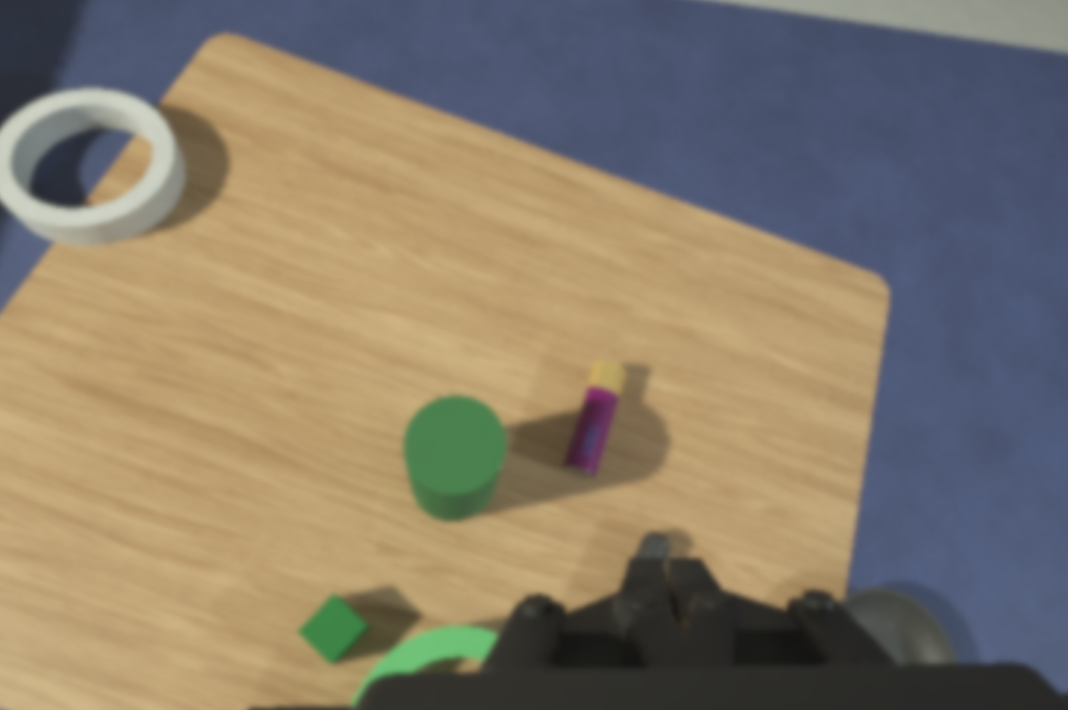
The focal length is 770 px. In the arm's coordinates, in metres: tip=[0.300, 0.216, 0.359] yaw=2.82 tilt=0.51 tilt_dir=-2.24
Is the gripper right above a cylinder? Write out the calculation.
Cylinder: at (453, 456)
Going straight down, the gripper lands at: (518, 637)
Offset right in the image ≈ -0.041 m
Offset up in the image ≈ 0.080 m
Image right, in the arm's axes = (cos(yaw), sin(yaw)) = (cos(2.82), sin(2.82)) = (-0.949, 0.316)
Image up, in the arm's axes = (-sin(yaw), cos(yaw)) = (-0.316, -0.949)
Move = offset right * image right + offset up * image up = -0.041 * (-0.949, 0.316) + 0.080 * (-0.316, -0.949) = (0.014, -0.089) m
Goal = tip + move = (0.300, 0.216) + (0.014, -0.089) = (0.314, 0.127) m
Distance to move = sqrt(0.014^2 + (-0.089)^2) = 0.090 m
Lined up (within 0.02 m)? 0.090 >= 0.02, so no
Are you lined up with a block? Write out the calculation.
Block: at (333, 629)
Going straight down, the gripper lands at: (518, 637)
Offset right in the image ≈ -0.095 m
Offset up in the image ≈ 0.004 m
Image right, in the arm's axes = (cos(yaw), sin(yaw)) = (cos(2.82), sin(2.82)) = (-0.949, 0.316)
Image up, in the arm's axes = (-sin(yaw), cos(yaw)) = (-0.316, -0.949)
Move = offset right * image right + offset up * image up = -0.095 * (-0.949, 0.316) + 0.004 * (-0.316, -0.949) = (0.089, -0.034) m
Goal = tip + move = (0.300, 0.216) + (0.089, -0.034) = (0.389, 0.182) m
Distance to move = sqrt(0.089^2 + (-0.034)^2) = 0.095 m
Lined up (within 0.02 m)? 0.095 >= 0.02, so no
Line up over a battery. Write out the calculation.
Battery: at (594, 421)
Going straight down, the gripper lands at: (518, 637)
Offset right in the image ≈ 0.040 m
Offset up in the image ≈ 0.119 m
Image right, in the arm's axes = (cos(yaw), sin(yaw)) = (cos(2.82), sin(2.82)) = (-0.949, 0.316)
Image up, in the arm's axes = (-sin(yaw), cos(yaw)) = (-0.316, -0.949)
Move = offset right * image right + offset up * image up = 0.040 * (-0.949, 0.316) + 0.119 * (-0.316, -0.949) = (-0.076, -0.100) m
Goal = tip + move = (0.300, 0.216) + (-0.076, -0.100) = (0.224, 0.116) m
Distance to move = sqrt((-0.076)^2 + (-0.100)^2) = 0.126 m
Lined up already (within 0.02 m)? 0.126 >= 0.02, so no
